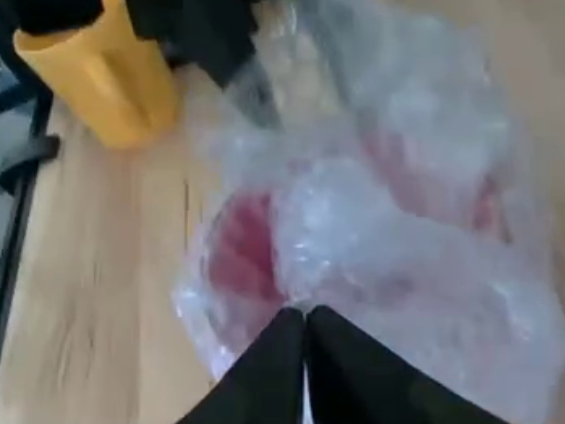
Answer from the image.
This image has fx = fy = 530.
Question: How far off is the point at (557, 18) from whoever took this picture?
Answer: Around 13.4 inches

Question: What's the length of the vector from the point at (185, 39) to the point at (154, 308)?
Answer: Around 6.2 inches

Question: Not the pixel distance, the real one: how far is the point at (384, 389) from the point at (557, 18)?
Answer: Around 13.6 inches

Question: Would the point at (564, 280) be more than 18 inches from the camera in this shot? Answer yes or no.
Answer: No

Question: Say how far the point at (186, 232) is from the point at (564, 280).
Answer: Around 8.1 inches

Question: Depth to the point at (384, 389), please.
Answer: Around 2.7 inches

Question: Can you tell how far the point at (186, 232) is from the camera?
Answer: Around 12.9 inches

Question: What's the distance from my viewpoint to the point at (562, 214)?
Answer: Around 10.0 inches

